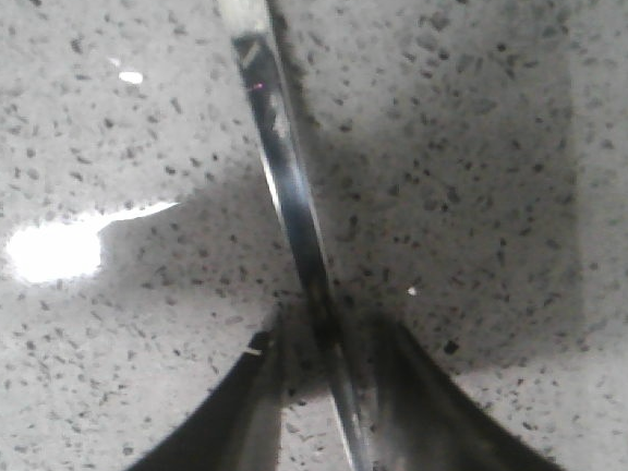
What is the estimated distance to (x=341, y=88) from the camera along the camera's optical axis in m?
0.107

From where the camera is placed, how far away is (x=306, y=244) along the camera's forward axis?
118 millimetres

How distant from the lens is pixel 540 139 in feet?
0.365

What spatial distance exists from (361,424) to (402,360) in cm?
4.4

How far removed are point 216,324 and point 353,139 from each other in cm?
5.2

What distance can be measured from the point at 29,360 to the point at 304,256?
68 millimetres

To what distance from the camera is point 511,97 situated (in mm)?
109

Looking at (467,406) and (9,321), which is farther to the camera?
(9,321)

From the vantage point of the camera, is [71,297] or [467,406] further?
[71,297]

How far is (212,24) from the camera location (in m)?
0.103

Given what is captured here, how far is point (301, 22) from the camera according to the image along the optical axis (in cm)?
10.3

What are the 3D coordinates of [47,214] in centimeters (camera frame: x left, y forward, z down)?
(5.6, 11.5, -0.5)

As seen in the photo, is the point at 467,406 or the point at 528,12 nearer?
the point at 467,406

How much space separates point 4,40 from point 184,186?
43mm

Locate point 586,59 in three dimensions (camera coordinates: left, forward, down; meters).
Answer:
(-0.054, 0.106, -0.035)

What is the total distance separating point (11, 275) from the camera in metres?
0.119

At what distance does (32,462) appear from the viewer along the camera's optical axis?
5.33 inches

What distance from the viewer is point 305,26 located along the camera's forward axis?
0.103 meters

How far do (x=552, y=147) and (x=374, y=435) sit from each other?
0.261 feet

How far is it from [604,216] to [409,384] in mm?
63

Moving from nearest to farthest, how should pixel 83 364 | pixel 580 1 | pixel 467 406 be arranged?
pixel 467 406, pixel 580 1, pixel 83 364

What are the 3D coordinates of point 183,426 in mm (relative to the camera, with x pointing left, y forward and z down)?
(19, 79, 28)

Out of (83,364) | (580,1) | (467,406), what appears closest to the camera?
(467,406)
